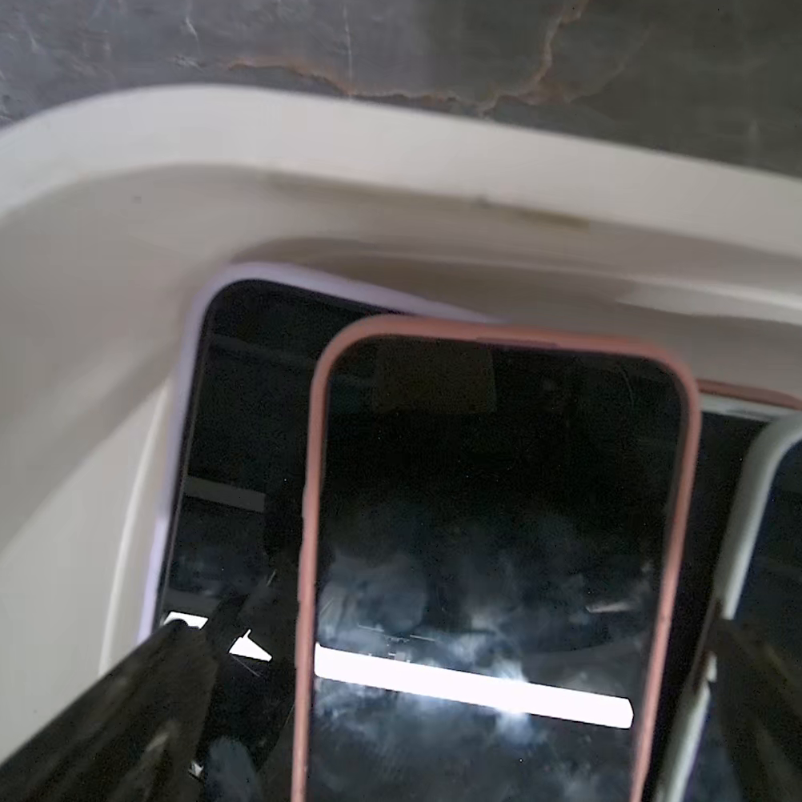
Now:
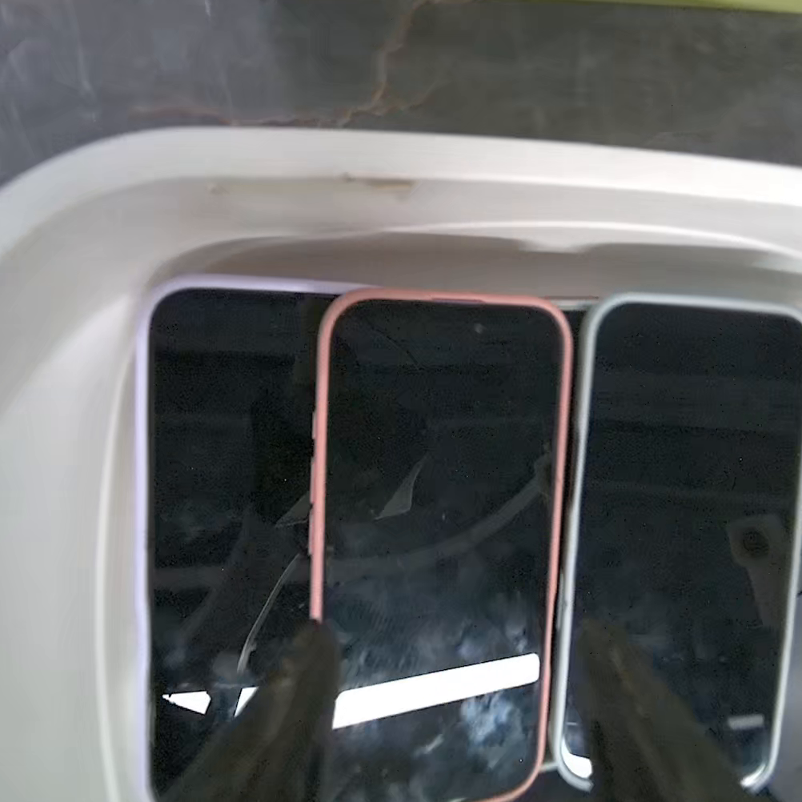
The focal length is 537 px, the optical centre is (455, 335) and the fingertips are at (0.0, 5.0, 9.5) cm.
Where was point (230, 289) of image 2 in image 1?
[309, 289]
